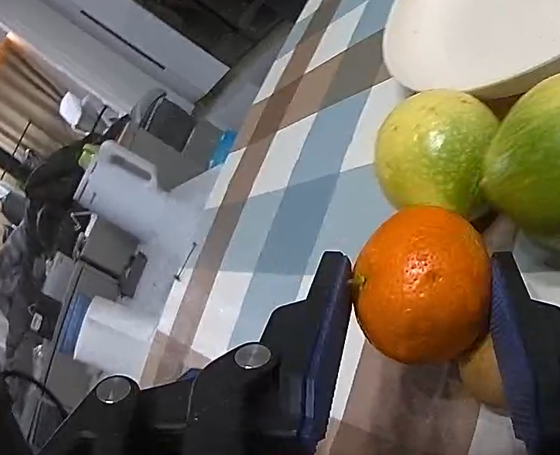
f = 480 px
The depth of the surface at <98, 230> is 1323 mm.
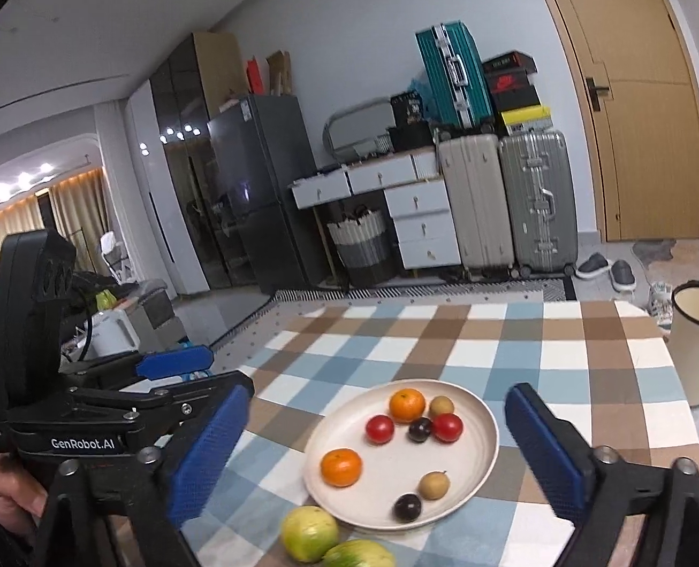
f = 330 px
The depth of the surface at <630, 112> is 1248 mm.
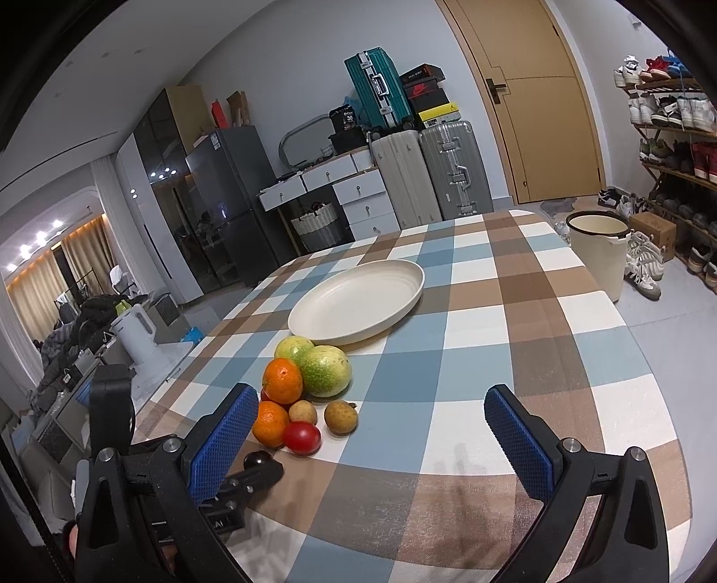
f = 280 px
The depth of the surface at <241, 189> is 1885 mm.
